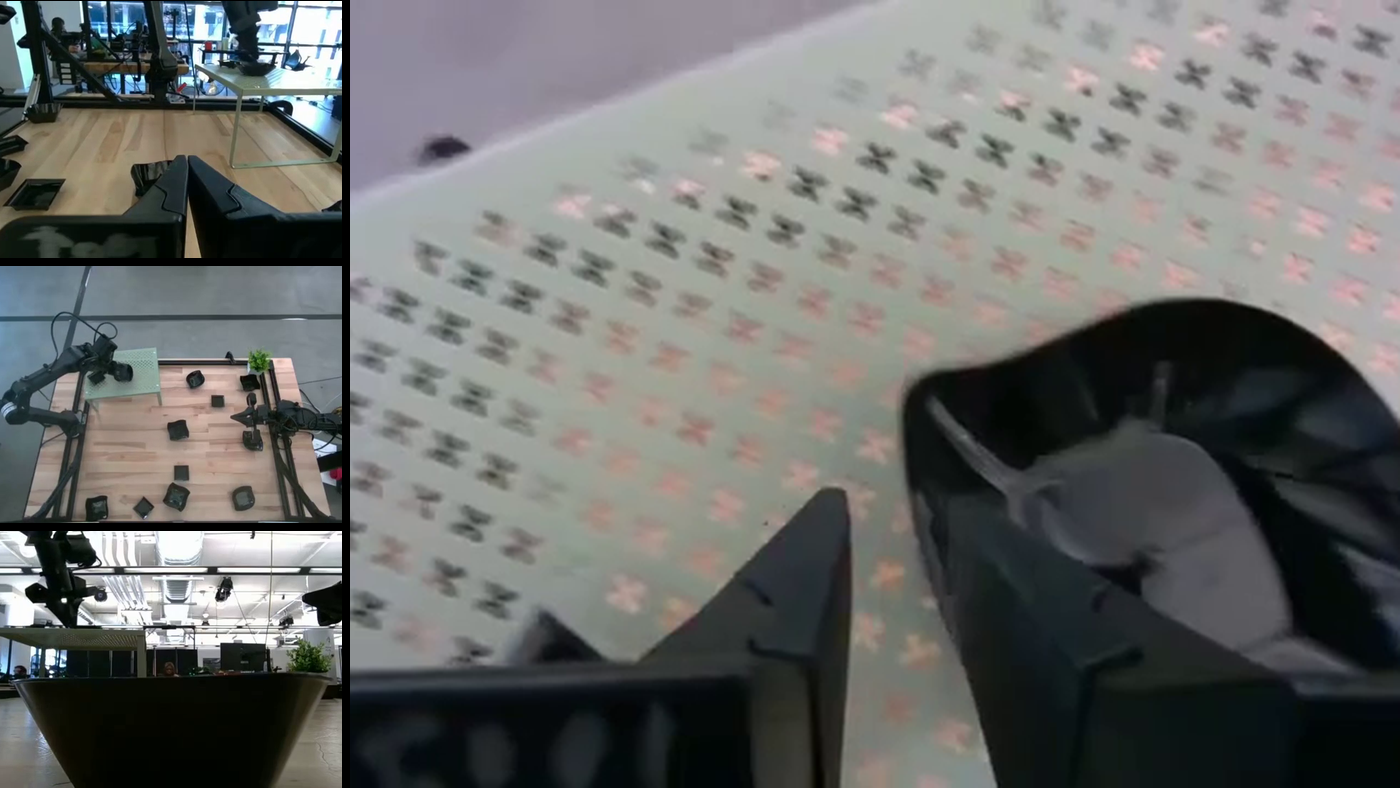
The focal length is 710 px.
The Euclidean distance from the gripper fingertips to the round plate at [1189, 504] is 60mm.
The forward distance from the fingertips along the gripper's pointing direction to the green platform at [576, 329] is 45mm.
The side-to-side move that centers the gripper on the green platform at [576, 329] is 65mm to the left.
